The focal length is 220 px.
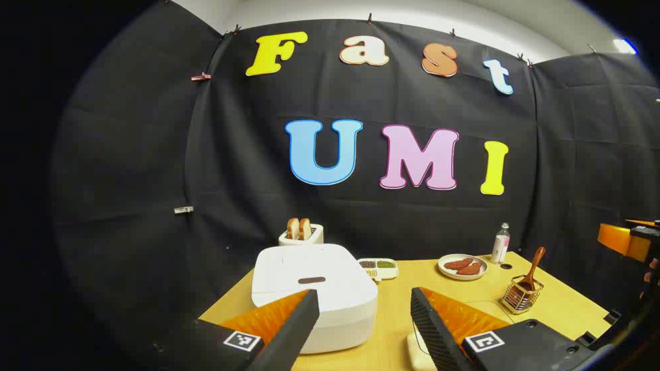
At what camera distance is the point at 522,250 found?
2.408 feet

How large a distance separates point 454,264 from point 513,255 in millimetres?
415

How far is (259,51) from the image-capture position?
0.861m

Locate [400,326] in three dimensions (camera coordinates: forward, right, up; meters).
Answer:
(0.401, 0.160, -0.401)

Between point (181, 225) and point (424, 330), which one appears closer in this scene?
point (424, 330)

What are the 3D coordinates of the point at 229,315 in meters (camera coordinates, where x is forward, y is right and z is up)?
(0.438, -0.297, -0.393)

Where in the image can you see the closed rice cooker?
[312, 281]

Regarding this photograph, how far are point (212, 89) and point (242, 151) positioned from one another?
1.462 ft

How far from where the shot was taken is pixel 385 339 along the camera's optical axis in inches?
14.15

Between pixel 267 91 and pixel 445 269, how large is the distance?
1.151 metres

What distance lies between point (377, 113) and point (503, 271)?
94.7 cm

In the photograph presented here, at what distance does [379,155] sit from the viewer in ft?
2.867

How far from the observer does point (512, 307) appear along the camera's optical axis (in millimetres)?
339

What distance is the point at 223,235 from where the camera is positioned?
36.06 inches

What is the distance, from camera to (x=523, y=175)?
76.8 cm

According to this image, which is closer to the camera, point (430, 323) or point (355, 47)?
point (430, 323)

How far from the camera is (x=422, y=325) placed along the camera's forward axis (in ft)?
0.329
